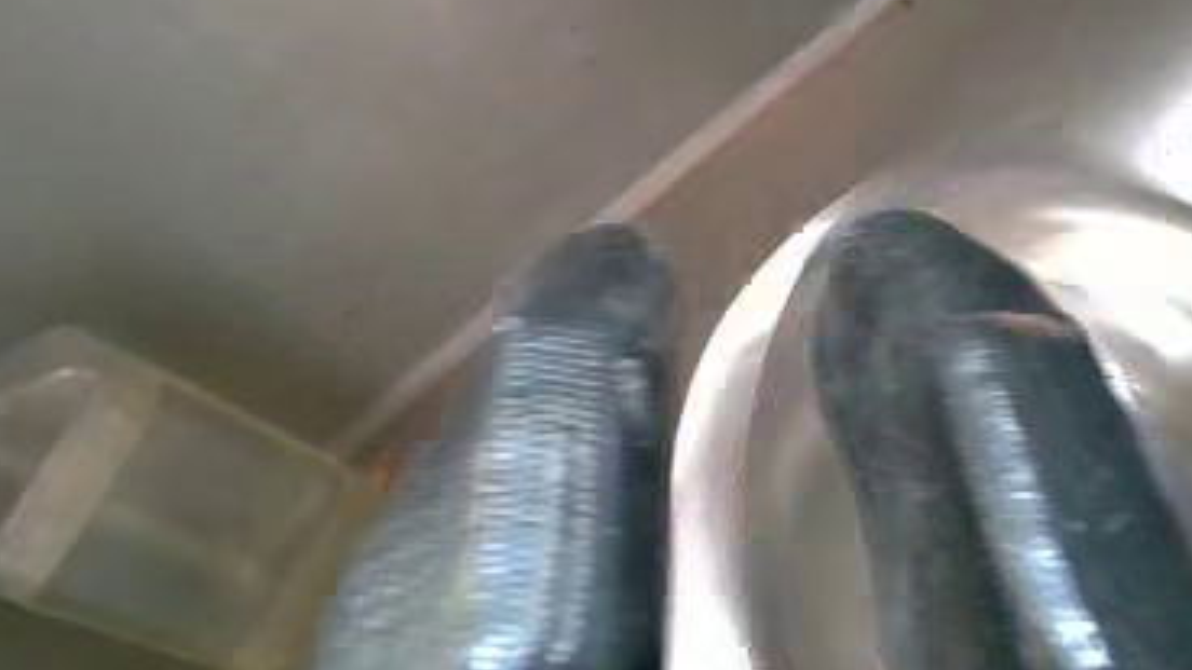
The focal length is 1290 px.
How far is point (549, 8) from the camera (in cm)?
39.8
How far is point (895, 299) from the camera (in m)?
0.08
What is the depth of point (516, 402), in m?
0.07
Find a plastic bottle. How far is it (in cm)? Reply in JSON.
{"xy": [105, 496], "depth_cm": 38.3}
